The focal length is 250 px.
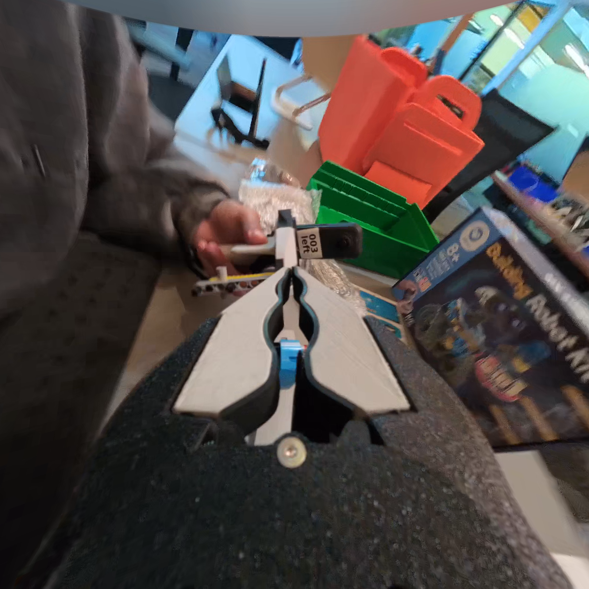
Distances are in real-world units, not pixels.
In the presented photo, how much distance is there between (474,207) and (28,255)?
11.298 ft

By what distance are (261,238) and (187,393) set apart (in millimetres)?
181

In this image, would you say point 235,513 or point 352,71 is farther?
point 352,71

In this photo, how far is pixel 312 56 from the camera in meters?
0.911

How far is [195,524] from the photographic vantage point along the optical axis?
4.2 centimetres

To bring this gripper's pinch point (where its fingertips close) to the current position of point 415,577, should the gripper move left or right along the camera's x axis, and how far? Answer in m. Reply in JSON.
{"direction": "right", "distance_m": 0.019}

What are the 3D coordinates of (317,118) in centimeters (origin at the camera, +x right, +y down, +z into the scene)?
(9.5, -73.0, 102.5)

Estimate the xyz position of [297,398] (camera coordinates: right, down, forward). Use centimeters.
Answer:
(0.3, 13.0, 30.9)

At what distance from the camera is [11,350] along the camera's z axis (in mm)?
213

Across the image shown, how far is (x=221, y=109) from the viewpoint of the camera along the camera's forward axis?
591 millimetres

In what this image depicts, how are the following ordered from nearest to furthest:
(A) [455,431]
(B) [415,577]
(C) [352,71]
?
(B) [415,577] → (A) [455,431] → (C) [352,71]

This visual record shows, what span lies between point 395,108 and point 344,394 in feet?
2.089

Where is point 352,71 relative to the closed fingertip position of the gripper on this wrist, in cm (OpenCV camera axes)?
(15.5, -57.6, 50.1)

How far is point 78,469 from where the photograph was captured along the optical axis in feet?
0.649

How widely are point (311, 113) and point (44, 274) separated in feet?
3.680

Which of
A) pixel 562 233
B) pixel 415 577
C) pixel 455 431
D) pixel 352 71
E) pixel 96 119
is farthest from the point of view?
pixel 562 233

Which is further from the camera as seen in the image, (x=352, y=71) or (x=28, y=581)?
(x=352, y=71)

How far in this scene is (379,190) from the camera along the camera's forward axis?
61.2 cm

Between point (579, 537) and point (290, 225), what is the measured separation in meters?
0.640

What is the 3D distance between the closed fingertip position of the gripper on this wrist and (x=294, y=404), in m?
0.217

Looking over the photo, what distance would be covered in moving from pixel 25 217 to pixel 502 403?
56.2 centimetres

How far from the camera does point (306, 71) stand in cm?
96.1

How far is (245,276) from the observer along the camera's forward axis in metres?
0.189

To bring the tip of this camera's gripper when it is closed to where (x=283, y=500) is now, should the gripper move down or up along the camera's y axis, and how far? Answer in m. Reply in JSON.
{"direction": "down", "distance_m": 0.052}

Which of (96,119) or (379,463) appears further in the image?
(96,119)

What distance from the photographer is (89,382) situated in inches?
8.83

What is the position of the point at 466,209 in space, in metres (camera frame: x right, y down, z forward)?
(1.998, -0.991, 2.876)
